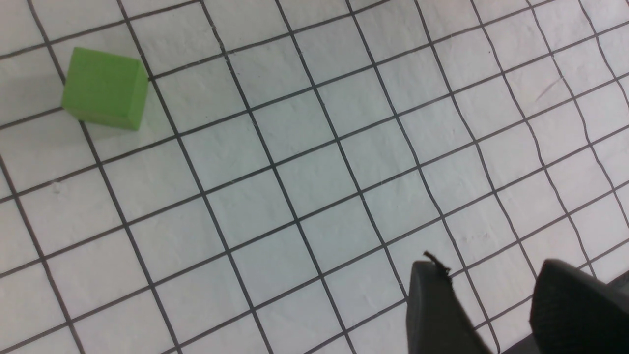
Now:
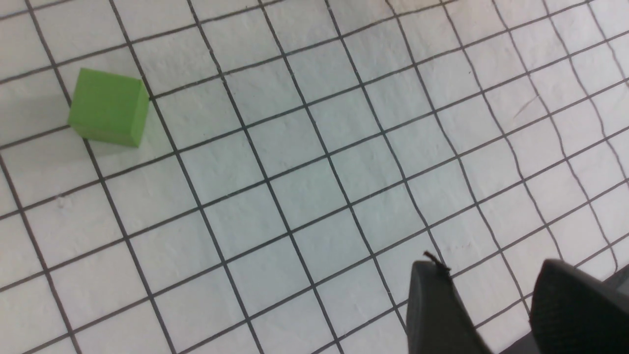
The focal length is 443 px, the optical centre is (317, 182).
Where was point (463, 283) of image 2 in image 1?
[479, 275]
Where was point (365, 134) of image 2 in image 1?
[377, 117]
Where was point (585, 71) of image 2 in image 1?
[612, 51]
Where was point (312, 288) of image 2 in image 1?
[320, 278]
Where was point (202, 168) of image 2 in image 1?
[204, 153]
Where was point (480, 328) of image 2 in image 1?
[494, 321]
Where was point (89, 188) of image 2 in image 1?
[86, 172]
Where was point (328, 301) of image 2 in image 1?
[336, 292]
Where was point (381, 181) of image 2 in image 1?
[393, 167]
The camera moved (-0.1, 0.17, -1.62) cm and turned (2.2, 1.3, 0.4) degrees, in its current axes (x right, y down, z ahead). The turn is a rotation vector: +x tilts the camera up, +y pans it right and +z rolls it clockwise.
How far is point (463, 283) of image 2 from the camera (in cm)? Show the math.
Same point in image 1: (479, 275)
Lens distortion: small
With the camera's turn undone = (479, 275) rotated by (-2.2, -1.3, -0.4) degrees = (470, 291)
Disparity in y = 291 - 283 = 8 px, too small to triangulate
Estimated depth: about 33.7 cm
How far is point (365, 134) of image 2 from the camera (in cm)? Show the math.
Same point in image 1: (377, 117)
Lens distortion: small
With the camera's turn undone = (377, 117) rotated by (-2.2, -1.3, -0.4) degrees = (366, 134)
Disparity in x = 366 - 365 = 1 px, too small to triangulate
Estimated depth: about 34.3 cm
